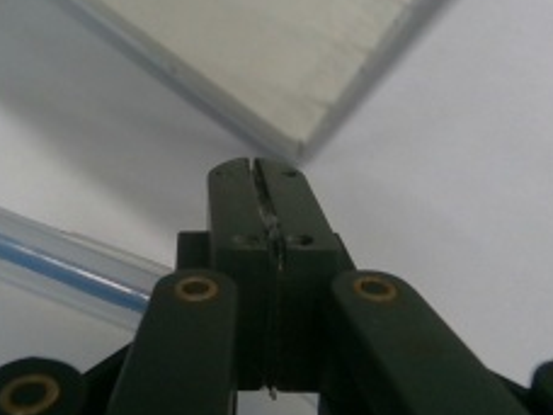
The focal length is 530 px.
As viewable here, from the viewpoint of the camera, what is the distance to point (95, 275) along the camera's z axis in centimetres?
15.5

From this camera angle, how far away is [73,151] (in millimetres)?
163

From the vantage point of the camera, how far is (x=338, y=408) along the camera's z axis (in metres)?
0.078

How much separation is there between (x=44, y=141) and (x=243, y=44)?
7.2 centimetres

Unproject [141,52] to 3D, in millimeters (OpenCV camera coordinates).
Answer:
(-46, -54, 175)

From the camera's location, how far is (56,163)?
0.527 ft

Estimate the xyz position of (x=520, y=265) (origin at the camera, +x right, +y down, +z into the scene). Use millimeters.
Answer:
(80, 19, 188)

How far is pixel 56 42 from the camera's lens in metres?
0.170

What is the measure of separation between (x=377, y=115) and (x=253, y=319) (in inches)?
4.92

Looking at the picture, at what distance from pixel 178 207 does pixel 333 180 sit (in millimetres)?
53

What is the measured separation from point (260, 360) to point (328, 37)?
0.408ft

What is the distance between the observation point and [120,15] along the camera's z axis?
0.538 feet

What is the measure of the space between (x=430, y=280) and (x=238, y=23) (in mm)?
104

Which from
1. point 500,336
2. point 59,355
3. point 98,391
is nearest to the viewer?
point 98,391

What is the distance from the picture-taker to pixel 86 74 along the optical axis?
0.170 metres

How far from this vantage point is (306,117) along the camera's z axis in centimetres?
16.8

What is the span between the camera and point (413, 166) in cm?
18.9

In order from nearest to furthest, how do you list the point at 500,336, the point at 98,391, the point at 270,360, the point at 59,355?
the point at 98,391 → the point at 270,360 → the point at 59,355 → the point at 500,336

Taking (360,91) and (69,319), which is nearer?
(69,319)

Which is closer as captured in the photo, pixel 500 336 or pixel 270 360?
pixel 270 360

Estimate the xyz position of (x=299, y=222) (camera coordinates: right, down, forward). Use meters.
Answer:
(0.004, 0.002, 0.091)
